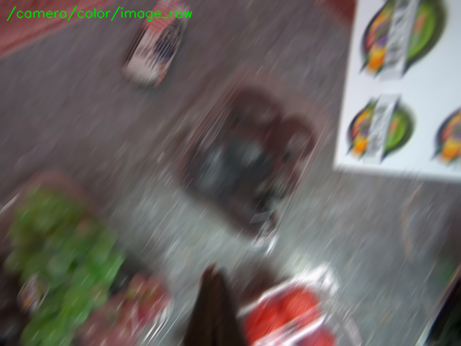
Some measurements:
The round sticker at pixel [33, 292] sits 0.165 meters from the camera.
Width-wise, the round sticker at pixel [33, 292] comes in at 0.022 meters.
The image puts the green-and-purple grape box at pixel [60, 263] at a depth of 0.178 meters.
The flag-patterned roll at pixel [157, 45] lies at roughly 0.303 meters from the camera.
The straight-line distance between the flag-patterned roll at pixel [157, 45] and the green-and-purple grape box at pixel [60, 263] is 0.295 meters.
